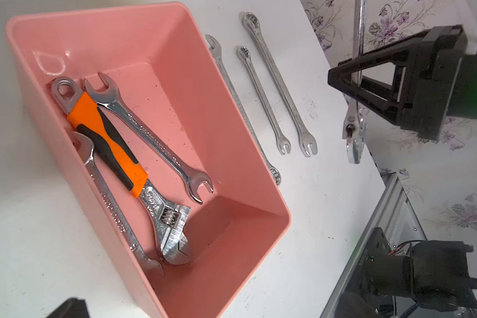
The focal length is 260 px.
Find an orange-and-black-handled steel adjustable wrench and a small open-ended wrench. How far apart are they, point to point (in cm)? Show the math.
Orange-and-black-handled steel adjustable wrench: pixel (87, 118), depth ≈ 24.0 cm
Small open-ended wrench: pixel (282, 142), depth ≈ 42.8 cm
Offset in the image plane ≈ 22.7 cm
Depth offset = 42.8 - 24.0 = 18.8 cm
Distance = √(offset in the image plane² + depth offset²) = √(22.7² + 18.8²) = 29.5 cm
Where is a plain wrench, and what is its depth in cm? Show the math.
Location: (308, 145)
Opposite edges: (246, 12), (313, 154)
Span in pixels = √((313 - 246)² + (154 - 12)²) = 157 px
True span ≈ 26.3 cm
Depth = focal length · true span / span in pixels = 260 · 26.3 / 157 = 43.6 cm
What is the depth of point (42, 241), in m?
0.210
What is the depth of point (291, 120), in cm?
46.4
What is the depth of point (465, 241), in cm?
64.9
